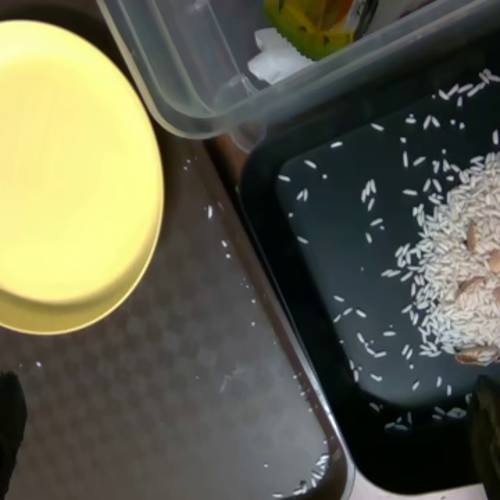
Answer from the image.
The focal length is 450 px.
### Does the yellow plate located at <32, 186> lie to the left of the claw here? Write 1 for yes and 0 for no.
1

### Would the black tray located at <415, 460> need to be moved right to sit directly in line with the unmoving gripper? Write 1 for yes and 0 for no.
0

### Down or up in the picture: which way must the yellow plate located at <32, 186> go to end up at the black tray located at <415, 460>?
Down

